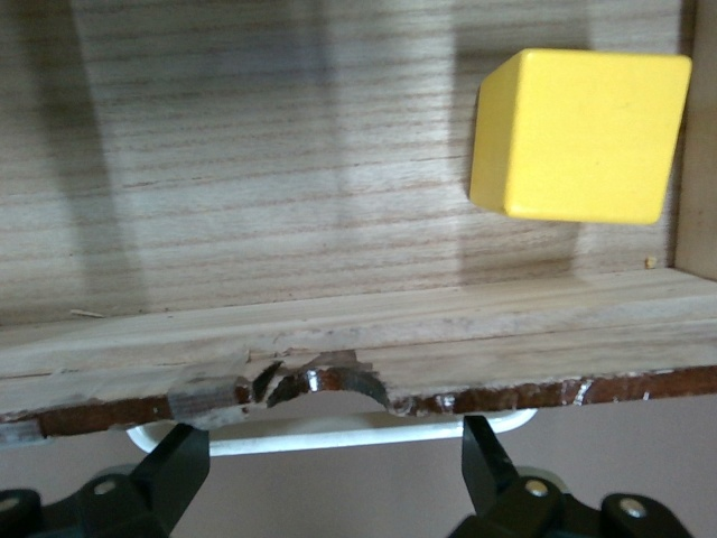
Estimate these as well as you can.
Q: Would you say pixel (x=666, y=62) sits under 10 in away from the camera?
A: yes
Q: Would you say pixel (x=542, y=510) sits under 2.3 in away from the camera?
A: no
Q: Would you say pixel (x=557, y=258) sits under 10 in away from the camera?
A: yes
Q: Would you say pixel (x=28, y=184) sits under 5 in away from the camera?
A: no
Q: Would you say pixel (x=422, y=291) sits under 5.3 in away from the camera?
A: no
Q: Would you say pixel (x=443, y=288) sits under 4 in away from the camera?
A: no
